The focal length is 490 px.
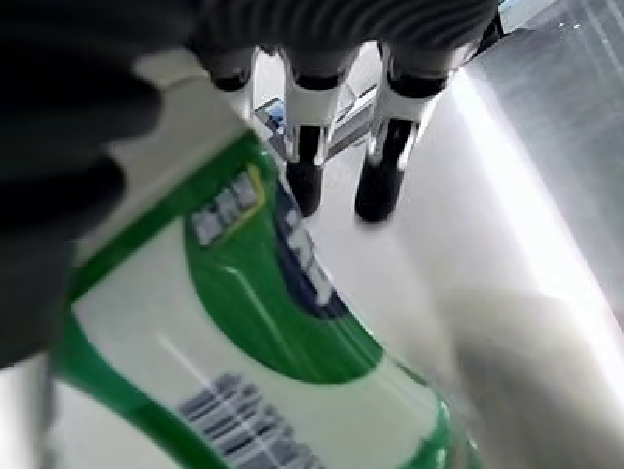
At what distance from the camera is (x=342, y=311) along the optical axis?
76 millimetres

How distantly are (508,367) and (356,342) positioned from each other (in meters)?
0.130

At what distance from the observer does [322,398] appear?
0.226 ft

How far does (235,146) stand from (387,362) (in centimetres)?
4.2

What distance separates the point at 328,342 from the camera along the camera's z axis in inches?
2.78

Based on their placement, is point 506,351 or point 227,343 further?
point 506,351

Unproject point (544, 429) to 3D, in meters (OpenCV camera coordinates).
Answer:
(0.071, 0.060, 0.154)

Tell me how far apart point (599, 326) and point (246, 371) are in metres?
0.182

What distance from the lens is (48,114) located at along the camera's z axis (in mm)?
45

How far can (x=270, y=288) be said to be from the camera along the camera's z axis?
0.065 metres

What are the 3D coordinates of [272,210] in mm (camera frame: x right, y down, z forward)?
(-5, -3, 66)

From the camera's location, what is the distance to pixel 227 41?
0.085 metres

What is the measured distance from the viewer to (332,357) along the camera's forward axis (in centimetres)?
7.1

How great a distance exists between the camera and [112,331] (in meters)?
0.059

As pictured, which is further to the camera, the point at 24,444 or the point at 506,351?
the point at 506,351

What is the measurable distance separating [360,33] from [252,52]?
5.4 centimetres
